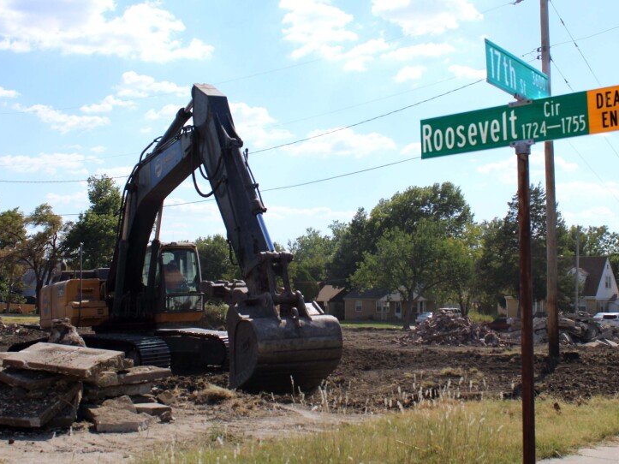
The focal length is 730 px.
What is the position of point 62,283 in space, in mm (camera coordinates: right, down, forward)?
(-5609, 1175, 16447)

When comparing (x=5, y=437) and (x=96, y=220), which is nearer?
(x=5, y=437)

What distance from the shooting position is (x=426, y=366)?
17.8 metres

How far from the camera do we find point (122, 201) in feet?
51.3

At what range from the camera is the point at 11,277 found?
62.3 m

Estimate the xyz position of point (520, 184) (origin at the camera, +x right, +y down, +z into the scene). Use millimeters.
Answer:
(1670, -375, 5724)

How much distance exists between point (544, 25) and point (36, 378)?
16.2 meters

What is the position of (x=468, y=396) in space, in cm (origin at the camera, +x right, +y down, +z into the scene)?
(268, 278, 1221)

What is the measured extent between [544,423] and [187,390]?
239 inches

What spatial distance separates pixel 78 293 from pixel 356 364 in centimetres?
696

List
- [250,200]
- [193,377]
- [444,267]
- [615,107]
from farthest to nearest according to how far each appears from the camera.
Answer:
1. [444,267]
2. [193,377]
3. [250,200]
4. [615,107]

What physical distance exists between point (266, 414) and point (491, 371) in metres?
8.62

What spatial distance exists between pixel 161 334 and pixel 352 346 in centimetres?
1228

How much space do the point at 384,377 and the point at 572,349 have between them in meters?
12.1

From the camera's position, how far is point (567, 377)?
1570cm

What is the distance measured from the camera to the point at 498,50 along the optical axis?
18.5 feet

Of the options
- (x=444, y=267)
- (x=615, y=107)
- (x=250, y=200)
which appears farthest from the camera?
(x=444, y=267)

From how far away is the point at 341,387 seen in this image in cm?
1360

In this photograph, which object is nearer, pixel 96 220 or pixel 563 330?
pixel 563 330

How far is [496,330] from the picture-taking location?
46.0m

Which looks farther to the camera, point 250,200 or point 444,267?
point 444,267

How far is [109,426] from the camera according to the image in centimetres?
915

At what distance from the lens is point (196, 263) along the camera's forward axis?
1644 centimetres
